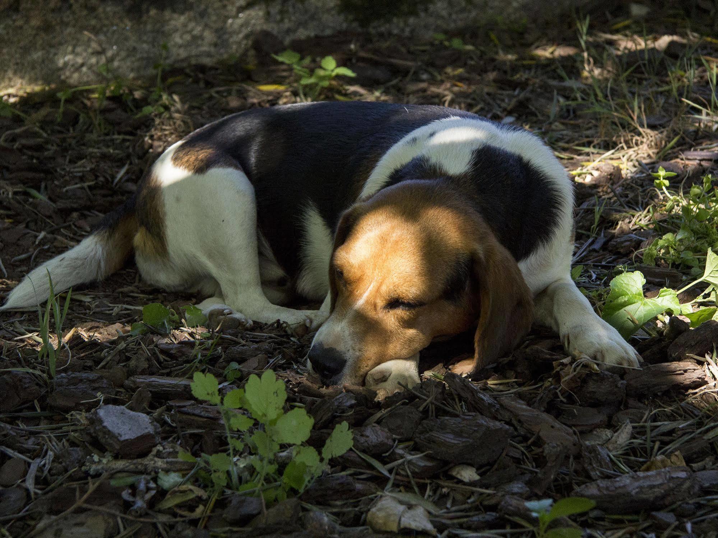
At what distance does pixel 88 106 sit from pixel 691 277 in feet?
14.4

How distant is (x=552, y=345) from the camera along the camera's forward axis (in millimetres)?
3240

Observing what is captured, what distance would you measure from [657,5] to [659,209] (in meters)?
3.47

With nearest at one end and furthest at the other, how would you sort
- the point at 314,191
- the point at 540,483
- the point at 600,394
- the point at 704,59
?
the point at 540,483
the point at 600,394
the point at 314,191
the point at 704,59

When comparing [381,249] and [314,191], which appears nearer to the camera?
[381,249]

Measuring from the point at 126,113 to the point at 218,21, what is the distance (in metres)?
1.11

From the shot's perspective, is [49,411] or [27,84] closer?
[49,411]

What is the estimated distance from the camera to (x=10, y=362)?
9.75 feet

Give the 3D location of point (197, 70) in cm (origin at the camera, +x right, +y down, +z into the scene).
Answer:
(-132, -163, 591)

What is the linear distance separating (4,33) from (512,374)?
4.59 meters

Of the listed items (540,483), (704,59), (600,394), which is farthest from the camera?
(704,59)

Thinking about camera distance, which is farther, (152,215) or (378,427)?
(152,215)

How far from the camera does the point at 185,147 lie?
428 cm

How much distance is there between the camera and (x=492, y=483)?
7.66ft

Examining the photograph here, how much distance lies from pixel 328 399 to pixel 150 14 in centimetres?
424

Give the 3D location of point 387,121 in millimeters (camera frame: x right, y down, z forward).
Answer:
(154, -813, 3971)

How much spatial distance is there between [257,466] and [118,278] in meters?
2.58

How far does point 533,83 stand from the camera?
19.2ft

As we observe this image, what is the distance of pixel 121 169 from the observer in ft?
17.0

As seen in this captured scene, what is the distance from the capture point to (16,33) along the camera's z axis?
5383mm

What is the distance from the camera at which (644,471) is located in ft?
8.05

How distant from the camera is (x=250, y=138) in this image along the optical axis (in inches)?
166

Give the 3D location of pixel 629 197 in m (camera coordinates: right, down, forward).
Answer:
(1.69, -0.44, 4.49)
